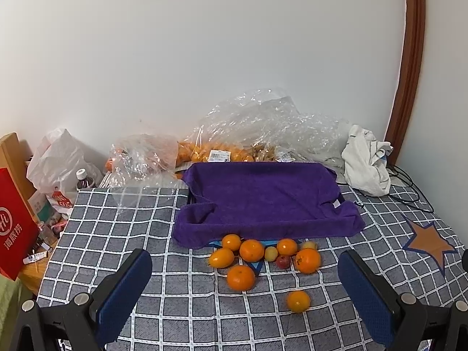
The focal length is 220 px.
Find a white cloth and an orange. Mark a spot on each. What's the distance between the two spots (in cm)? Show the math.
White cloth: at (364, 155), depth ≈ 52.9 cm
Orange: at (239, 277), depth ≈ 30.7 cm
Offset across the image ≈ 38.9 cm
Depth offset = 52.9 - 30.7 = 22.2 cm
Total distance = sqrt(offset across the image^2 + depth offset^2) = sqrt(38.9^2 + 22.2^2) = 44.8 cm
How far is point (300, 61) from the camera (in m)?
0.57
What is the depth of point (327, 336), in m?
0.25
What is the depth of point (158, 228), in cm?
40.0
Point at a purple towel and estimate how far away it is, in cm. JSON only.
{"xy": [259, 201], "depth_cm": 48.2}
